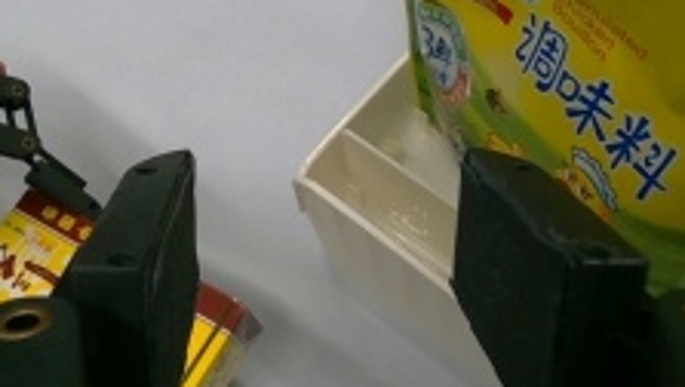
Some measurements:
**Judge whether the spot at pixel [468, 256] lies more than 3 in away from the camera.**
yes

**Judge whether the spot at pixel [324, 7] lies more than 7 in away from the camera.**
yes

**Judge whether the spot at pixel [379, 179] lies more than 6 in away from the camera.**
yes

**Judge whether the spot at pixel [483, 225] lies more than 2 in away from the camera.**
yes

